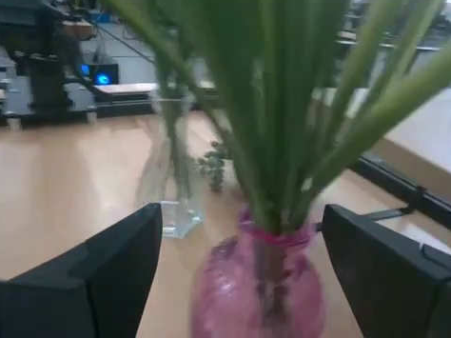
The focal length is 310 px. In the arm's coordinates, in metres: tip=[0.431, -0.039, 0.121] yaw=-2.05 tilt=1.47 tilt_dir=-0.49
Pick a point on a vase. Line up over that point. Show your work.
Vase: at (168, 182)
Spot straight below the gripper: (248, 217)
Gap right in the image ~ -0.051 m
Gap up in the image ~ 0.158 m
Image right, in the arm's axes = (cos(yaw), sin(yaw)) = (cos(-2.05), sin(-2.05)) = (-0.461, -0.887)
Image up, in the arm's axes = (-sin(yaw), cos(yaw)) = (0.887, -0.461)
Move = gap right * image right + gap up * image up = -0.051 * (-0.461, -0.887) + 0.158 * (0.887, -0.461) = (0.164, -0.028) m
New position = tip + move = (0.431, -0.039) + (0.164, -0.028) = (0.595, -0.067) m
Length of the move = sqrt(0.164**2 + (-0.028)**2) = 0.166 m
Lined up before moving (within 0.02 m)? 0.166 >= 0.02, so no
